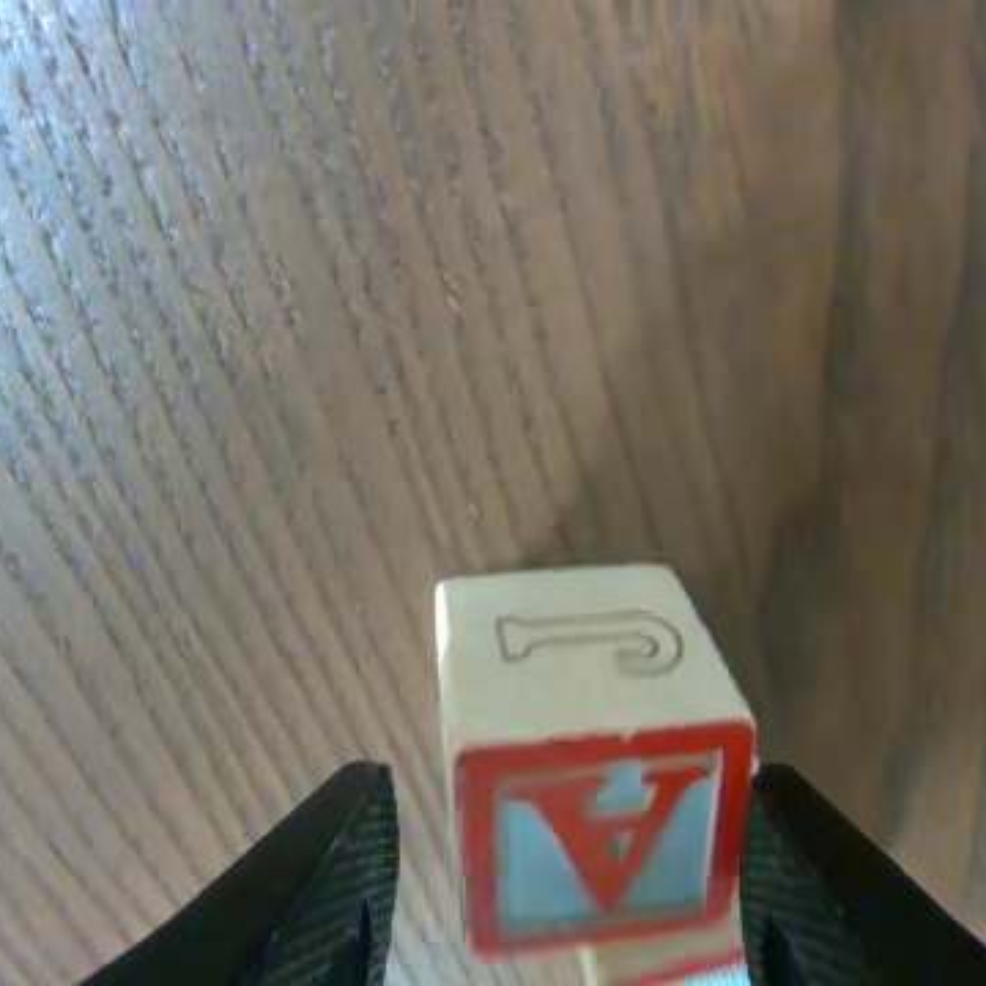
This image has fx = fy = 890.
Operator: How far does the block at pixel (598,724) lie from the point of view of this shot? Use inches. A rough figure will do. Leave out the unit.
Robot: 3
